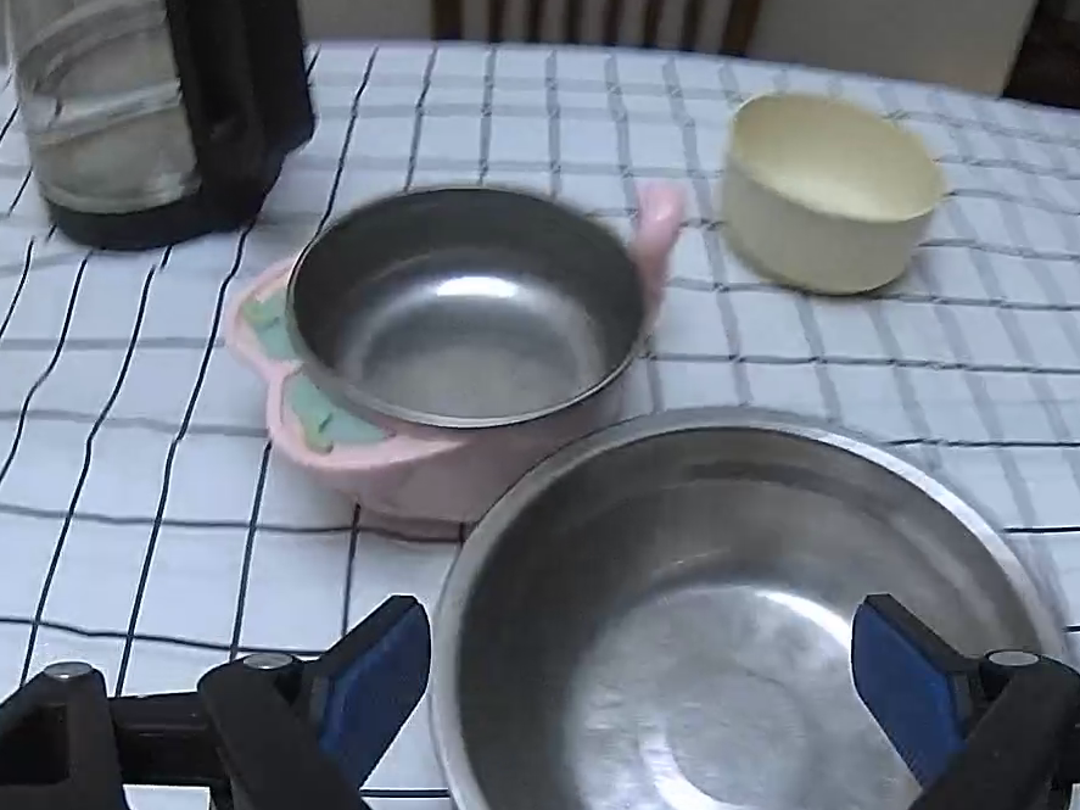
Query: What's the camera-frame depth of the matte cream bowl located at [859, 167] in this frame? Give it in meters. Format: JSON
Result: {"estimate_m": 0.468}
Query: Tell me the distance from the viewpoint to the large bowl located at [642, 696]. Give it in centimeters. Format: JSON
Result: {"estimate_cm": 28.2}
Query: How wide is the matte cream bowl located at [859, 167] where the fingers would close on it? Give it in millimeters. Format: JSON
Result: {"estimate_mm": 97}
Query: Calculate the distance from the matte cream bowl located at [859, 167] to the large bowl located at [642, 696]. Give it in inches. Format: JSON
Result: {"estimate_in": 12.1}
